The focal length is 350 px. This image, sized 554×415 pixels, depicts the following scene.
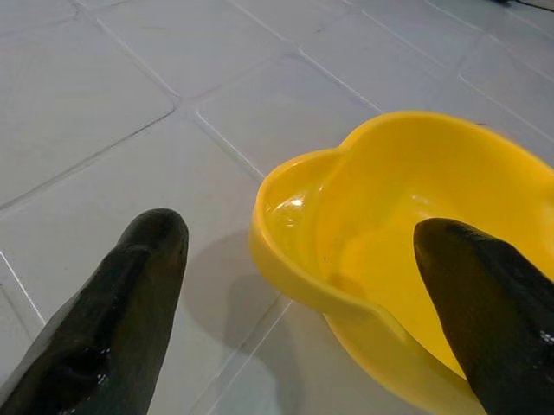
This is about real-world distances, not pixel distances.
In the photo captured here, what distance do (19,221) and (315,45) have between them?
22.3cm

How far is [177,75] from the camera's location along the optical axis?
210 millimetres

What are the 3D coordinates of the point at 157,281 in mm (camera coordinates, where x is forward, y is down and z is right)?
(75, 16, -26)

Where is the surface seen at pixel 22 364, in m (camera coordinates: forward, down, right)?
(0.055, 0.025, -0.040)

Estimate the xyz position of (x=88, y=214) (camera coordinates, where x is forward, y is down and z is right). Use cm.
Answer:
(14.4, 0.4, -7.9)

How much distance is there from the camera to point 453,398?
0.08m

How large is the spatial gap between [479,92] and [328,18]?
5.44 inches

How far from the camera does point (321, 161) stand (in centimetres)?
12.8

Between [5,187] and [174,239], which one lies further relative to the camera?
[5,187]

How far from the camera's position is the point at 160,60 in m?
0.21

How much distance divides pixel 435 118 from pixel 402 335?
96 mm

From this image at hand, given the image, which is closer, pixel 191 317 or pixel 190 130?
pixel 191 317

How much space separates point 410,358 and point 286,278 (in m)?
0.04

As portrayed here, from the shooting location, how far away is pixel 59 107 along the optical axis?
174 mm

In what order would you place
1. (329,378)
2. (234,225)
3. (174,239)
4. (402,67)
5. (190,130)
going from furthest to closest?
(402,67) > (190,130) > (234,225) > (329,378) > (174,239)

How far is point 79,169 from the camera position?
0.16 metres

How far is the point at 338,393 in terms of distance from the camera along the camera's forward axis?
125 millimetres

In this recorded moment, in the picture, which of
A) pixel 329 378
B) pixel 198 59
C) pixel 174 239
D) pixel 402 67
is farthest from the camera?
pixel 402 67

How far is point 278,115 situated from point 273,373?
0.14m

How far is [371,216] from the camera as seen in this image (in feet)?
0.53

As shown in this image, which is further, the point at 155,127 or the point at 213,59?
the point at 213,59

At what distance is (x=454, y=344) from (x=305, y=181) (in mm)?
69

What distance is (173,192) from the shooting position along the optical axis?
160 mm
